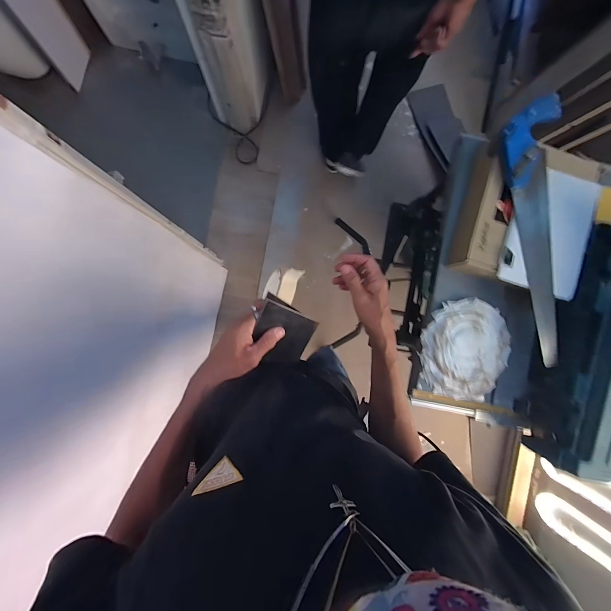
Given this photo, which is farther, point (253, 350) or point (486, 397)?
point (486, 397)

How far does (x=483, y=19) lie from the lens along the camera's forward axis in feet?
4.36

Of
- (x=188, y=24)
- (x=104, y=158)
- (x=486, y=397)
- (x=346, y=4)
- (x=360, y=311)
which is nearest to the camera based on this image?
(x=360, y=311)

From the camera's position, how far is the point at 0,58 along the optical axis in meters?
1.38

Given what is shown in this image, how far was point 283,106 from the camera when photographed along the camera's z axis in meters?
1.49

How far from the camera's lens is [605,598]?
1.08 m

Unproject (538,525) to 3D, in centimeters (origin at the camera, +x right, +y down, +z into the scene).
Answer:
(114.8, 108.1, 137.5)

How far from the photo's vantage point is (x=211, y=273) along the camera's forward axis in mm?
1177

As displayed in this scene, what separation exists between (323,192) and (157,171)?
88.5 cm

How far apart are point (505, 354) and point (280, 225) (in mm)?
1176

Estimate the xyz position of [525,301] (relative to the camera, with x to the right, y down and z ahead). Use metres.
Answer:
(0.434, -0.008, 0.551)

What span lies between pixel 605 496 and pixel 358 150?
1789 mm

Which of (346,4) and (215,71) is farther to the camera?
(215,71)

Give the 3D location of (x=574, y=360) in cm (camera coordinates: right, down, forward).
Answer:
(50.3, 10.3, 52.2)

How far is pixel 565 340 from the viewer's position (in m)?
0.53

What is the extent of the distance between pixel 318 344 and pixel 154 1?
6.066ft

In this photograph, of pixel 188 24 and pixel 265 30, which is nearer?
pixel 188 24

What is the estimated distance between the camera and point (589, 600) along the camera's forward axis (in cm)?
112.4

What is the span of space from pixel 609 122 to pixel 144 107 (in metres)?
2.00

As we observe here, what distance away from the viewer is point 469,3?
0.65 m

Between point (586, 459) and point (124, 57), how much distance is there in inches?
92.95

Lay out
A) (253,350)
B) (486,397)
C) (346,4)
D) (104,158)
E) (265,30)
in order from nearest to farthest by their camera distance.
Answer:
(253,350)
(486,397)
(346,4)
(265,30)
(104,158)

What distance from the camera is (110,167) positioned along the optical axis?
1.46 metres
